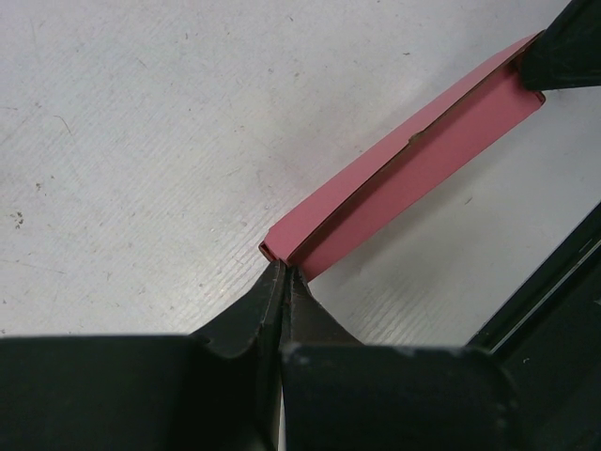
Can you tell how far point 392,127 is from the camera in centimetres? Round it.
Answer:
23 cm
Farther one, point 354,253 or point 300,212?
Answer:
point 354,253
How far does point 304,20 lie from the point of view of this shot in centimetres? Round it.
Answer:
24 cm
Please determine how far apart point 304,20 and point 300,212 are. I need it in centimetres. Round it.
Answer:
16 cm
